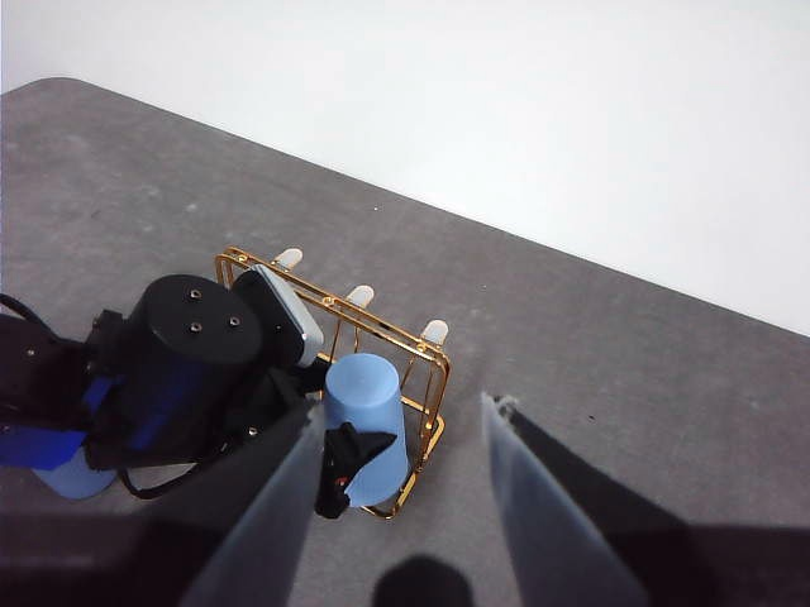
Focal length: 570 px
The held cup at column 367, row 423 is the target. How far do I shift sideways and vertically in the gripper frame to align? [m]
Left by 0.028 m, down by 0.112 m.

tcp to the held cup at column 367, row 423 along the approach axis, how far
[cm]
17.7 cm.

